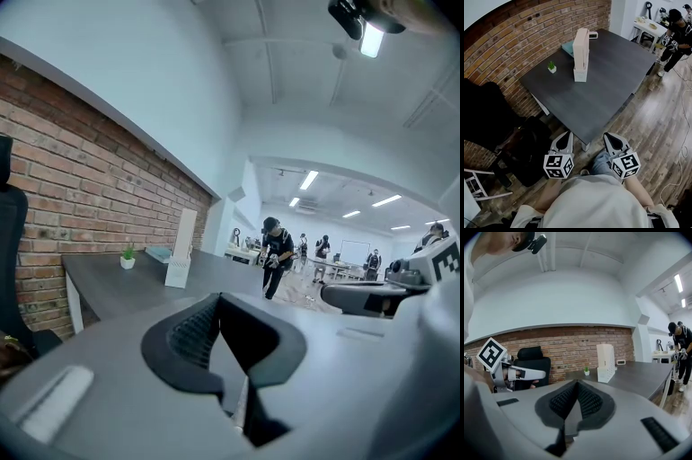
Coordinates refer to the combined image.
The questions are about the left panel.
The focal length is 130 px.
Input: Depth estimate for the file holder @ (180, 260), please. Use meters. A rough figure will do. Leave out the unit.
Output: 0.51
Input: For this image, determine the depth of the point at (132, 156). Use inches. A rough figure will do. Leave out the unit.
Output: 24
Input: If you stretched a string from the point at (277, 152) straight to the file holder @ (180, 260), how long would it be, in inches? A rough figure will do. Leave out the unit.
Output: 73
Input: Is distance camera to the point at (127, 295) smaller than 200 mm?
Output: no
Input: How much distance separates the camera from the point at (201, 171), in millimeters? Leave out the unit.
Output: 1120
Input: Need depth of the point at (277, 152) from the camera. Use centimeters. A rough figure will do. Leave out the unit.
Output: 165
